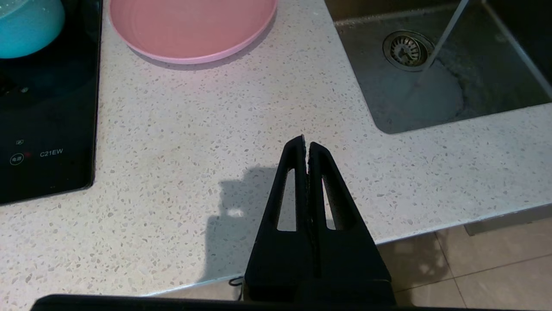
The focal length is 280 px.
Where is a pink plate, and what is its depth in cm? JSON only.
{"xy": [183, 31], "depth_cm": 34.6}
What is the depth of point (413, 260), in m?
1.010
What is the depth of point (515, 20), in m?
0.610
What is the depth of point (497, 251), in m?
1.019
